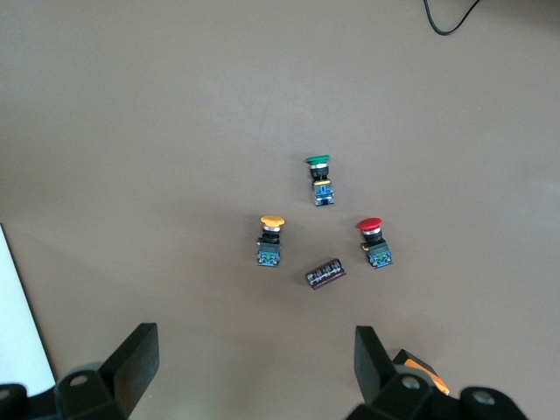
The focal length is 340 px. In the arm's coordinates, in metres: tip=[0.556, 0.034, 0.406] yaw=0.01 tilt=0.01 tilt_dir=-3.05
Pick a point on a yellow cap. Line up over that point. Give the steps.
Yellow cap: pixel (271, 220)
Spot straight below the gripper: (275, 221)
Error right in the image ≈ -0.006 m
Error up in the image ≈ 0.000 m
Image right, in the arm's axes = (cos(yaw), sin(yaw)) = (cos(0.01), sin(0.01)) = (1.000, 0.010)
Image up, in the arm's axes = (-sin(yaw), cos(yaw)) = (-0.010, 1.000)
Move = error right * image right + error up * image up = -0.006 * (1.000, 0.010) + 0.000 * (-0.010, 1.000) = (-0.006, 0.000) m
Target = tip + move = (0.556, 0.034) + (-0.006, 0.000) = (0.550, 0.034) m
Distance to move = sqrt((-0.006)^2 + 0.000^2) = 0.006 m
Lined up before moving (within 0.02 m)? 0.006 < 0.02, so yes
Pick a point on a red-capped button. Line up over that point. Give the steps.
Red-capped button: pixel (372, 223)
Spot straight below the gripper: (275, 221)
Error right in the image ≈ 0.157 m
Error up in the image ≈ -0.009 m
Image right, in the arm's axes = (cos(yaw), sin(yaw)) = (cos(0.01), sin(0.01)) = (1.000, 0.010)
Image up, in the arm's axes = (-sin(yaw), cos(yaw)) = (-0.010, 1.000)
Move = error right * image right + error up * image up = 0.157 * (1.000, 0.010) + (-0.009) * (-0.010, 1.000) = (0.157, -0.007) m
Target = tip + move = (0.556, 0.034) + (0.157, -0.007) = (0.713, 0.027) m
Distance to move = sqrt(0.157^2 + (-0.007)^2) = 0.157 m
Lined up before moving (within 0.02 m)? 0.157 >= 0.02, so no
